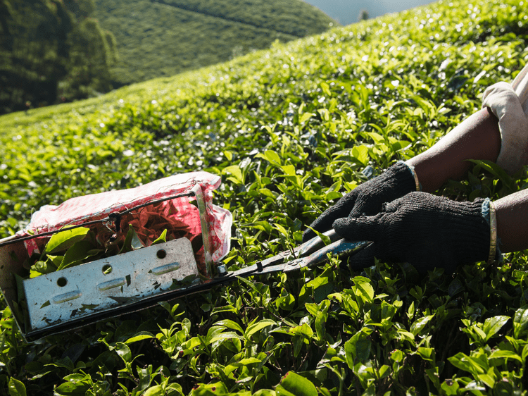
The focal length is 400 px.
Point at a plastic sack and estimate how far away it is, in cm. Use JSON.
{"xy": [143, 216], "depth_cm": 53.1}
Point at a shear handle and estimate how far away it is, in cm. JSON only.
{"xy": [335, 250], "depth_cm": 46.6}
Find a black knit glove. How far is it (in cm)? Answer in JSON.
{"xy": [421, 232], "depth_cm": 44.2}
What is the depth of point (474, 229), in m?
0.43
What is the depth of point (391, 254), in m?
0.46
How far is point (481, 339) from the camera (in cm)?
35.8
